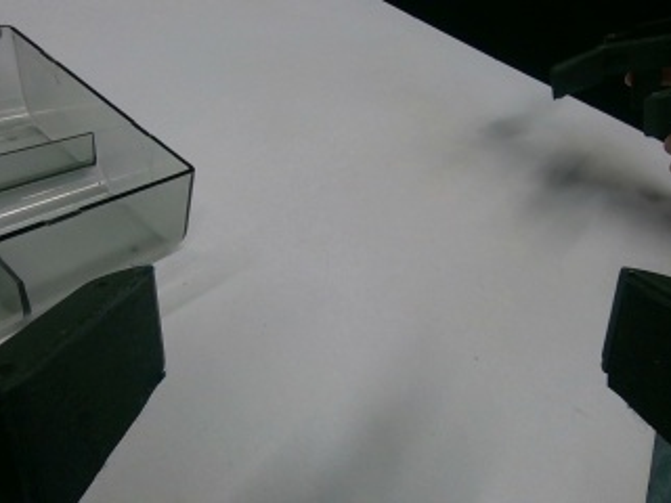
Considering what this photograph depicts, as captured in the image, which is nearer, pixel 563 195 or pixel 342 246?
pixel 342 246

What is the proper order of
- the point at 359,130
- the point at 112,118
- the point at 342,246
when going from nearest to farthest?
the point at 112,118, the point at 342,246, the point at 359,130

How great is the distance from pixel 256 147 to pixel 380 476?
0.19 meters

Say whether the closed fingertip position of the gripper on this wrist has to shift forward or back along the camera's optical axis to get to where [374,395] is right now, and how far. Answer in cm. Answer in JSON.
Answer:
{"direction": "forward", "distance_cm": 5.4}

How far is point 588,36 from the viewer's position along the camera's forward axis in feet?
1.78

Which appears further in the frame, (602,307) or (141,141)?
(602,307)

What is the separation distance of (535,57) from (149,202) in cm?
58.5

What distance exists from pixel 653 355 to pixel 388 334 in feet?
0.40

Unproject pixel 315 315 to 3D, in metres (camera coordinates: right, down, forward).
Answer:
(-0.008, 0.026, 0.186)

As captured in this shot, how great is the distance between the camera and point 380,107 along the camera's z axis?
35.4cm

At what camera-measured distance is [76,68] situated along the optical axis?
26.8 centimetres

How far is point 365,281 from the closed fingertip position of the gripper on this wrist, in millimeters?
97

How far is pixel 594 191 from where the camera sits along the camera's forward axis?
0.36 metres

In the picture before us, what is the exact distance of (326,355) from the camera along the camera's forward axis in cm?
17.3

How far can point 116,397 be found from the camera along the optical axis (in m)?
0.07

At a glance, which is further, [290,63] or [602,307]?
[290,63]

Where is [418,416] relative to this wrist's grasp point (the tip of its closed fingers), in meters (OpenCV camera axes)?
(0.019, 0.054, 0.053)

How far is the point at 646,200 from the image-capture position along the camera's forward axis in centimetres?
37.7

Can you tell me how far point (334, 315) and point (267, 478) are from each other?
7.0 cm

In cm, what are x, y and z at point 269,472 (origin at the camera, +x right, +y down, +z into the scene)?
(-2.0, 6.7, 13.7)

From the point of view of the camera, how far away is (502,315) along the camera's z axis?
21.9 cm

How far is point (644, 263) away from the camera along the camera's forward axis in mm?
298

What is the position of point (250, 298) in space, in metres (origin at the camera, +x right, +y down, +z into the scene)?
(-0.034, 0.019, 0.183)

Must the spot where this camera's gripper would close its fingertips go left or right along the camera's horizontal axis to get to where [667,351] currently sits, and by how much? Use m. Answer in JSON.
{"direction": "right", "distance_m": 0.041}

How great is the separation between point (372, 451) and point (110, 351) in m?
0.11

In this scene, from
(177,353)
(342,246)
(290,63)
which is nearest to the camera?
(177,353)

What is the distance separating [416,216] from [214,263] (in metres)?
0.12
